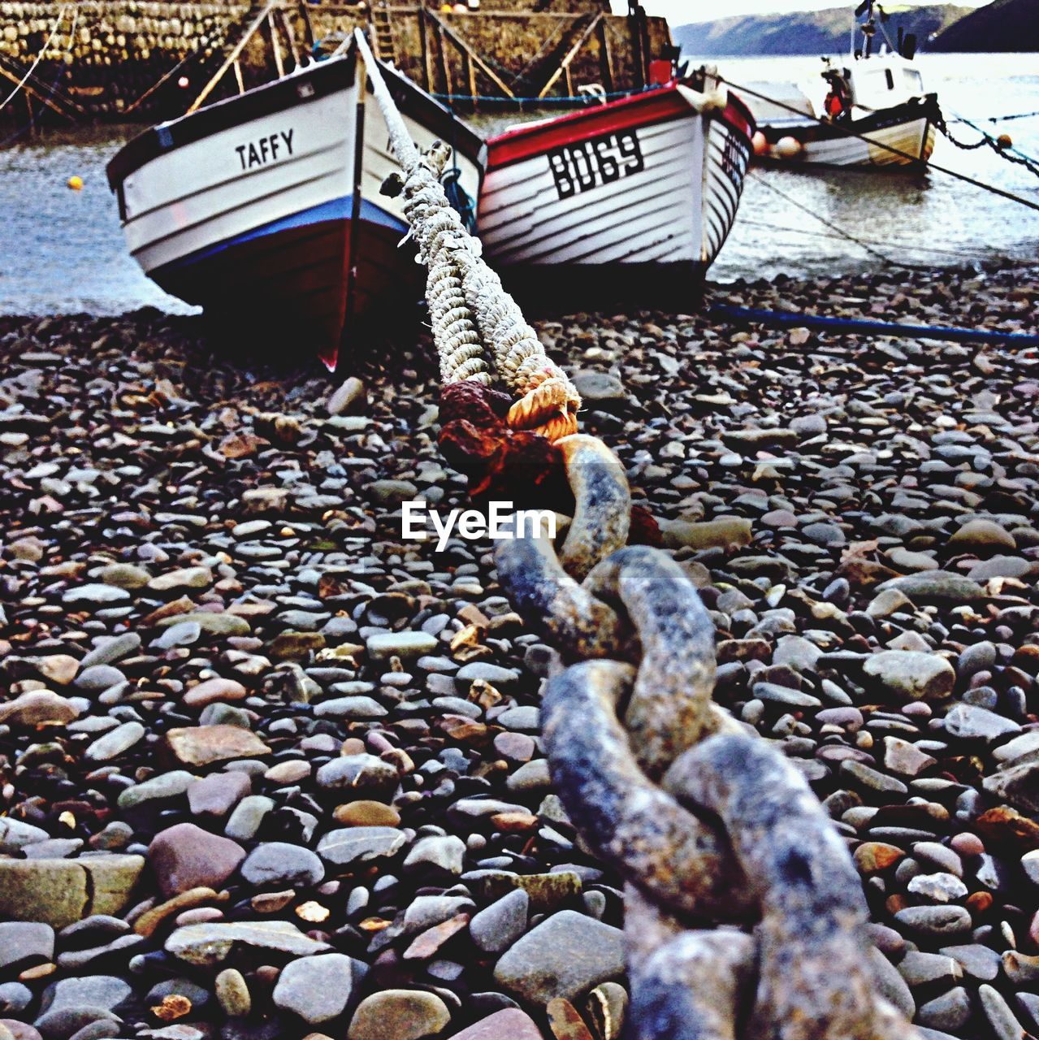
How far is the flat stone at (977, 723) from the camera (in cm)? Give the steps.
Edge pixels: (946, 714), (1019, 732)
Physical size: about 19.2 cm
Size in pixels = sqrt((1019 - 946)^2 + (732 - 714)^2) = 75 px
Focal length: about 1010 px
Distance = focal length * physical size / size in pixels = 1010 * 19.2 / 75 = 258.6 cm
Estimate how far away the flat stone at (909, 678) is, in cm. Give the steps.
Edge pixels: (862, 669), (956, 678)
Physical size: about 26.1 cm
Size in pixels = sqrt((956 - 862)^2 + (678 - 669)^2) = 94 px
Distance = focal length * physical size / size in pixels = 1010 * 26.1 / 94 = 280.4 cm
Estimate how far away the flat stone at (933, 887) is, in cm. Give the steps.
Edge pixels: (906, 888), (967, 888)
Physical size: about 12.2 cm
Size in pixels = 967 - 906 = 61 px
Distance = focal length * physical size / size in pixels = 1010 * 12.2 / 61 = 202.0 cm
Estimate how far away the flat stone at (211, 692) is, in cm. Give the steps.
Edge pixels: (183, 698), (246, 688)
Physical size: about 18.2 cm
Size in pixels = sqrt((246 - 183)^2 + (698 - 688)^2) = 64 px
Distance = focal length * physical size / size in pixels = 1010 * 18.2 / 64 = 287.2 cm
